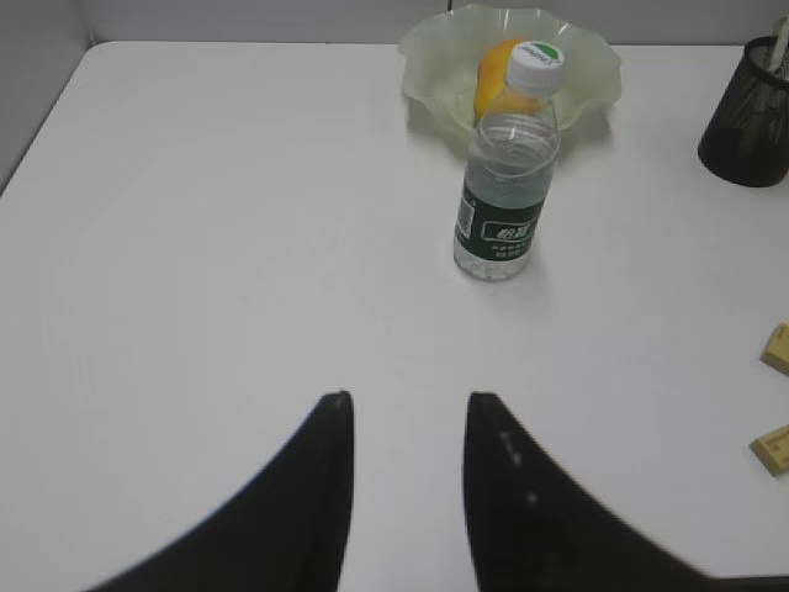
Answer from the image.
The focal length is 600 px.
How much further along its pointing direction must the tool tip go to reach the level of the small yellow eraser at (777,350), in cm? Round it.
Looks like 26 centimeters.
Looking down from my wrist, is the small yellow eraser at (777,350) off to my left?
no
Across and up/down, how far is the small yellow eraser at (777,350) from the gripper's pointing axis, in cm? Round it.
You'd move 25 centimeters right and 12 centimeters down.
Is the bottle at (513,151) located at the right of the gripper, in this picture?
yes
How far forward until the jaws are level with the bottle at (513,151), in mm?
Still 275 millimeters.
